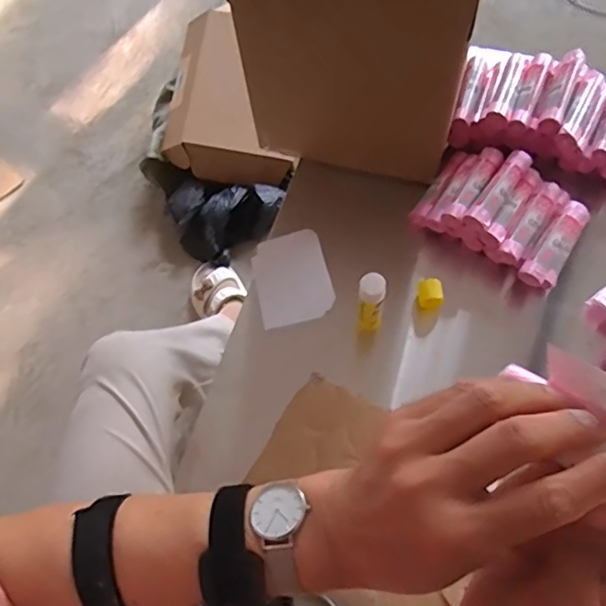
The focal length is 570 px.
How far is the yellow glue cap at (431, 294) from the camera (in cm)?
73.9
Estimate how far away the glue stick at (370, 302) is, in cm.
68.7
